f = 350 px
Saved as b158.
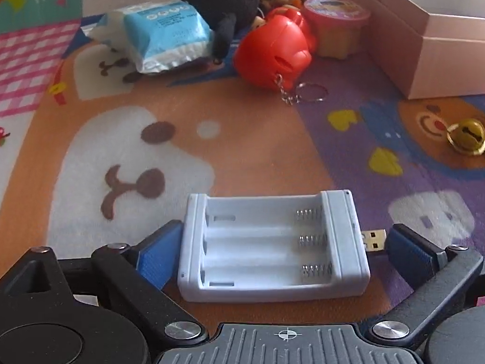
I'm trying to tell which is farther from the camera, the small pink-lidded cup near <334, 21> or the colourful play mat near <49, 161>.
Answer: the small pink-lidded cup
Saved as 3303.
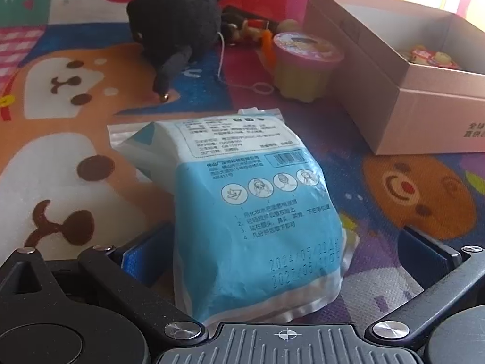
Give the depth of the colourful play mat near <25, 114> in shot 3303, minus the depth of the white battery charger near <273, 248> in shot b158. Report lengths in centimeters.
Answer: 7.1 centimeters
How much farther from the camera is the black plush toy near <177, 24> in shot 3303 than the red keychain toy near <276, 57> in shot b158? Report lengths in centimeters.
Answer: 3.7 centimeters
